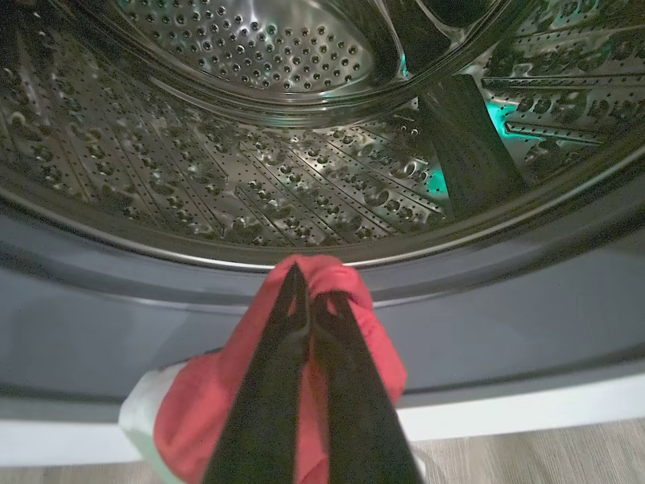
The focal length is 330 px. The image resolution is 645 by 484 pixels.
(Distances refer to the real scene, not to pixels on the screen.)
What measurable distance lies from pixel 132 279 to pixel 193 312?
0.125 feet

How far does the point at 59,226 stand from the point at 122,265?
0.04 m

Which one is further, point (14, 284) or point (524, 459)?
point (524, 459)

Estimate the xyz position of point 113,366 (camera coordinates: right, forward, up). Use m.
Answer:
(-0.101, 0.159, -0.060)

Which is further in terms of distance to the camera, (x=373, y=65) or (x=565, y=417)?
(x=373, y=65)

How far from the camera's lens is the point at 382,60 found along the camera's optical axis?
38.7 cm

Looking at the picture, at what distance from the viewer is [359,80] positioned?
0.41m

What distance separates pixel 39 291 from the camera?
0.15 m

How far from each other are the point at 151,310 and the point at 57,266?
0.163 ft

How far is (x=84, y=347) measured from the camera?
15.5 centimetres

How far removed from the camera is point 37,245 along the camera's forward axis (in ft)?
0.51

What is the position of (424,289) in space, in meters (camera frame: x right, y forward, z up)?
(0.056, 0.183, -0.026)

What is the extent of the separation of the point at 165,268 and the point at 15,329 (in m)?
0.08

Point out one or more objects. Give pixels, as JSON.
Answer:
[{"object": "drum", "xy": [295, 167]}, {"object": "clothes", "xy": [379, 349]}]

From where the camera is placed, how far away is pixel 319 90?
1.350 feet

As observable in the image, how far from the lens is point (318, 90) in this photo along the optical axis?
411mm

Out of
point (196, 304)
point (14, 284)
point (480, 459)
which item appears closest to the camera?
point (14, 284)

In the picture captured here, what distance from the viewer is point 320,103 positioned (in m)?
0.41
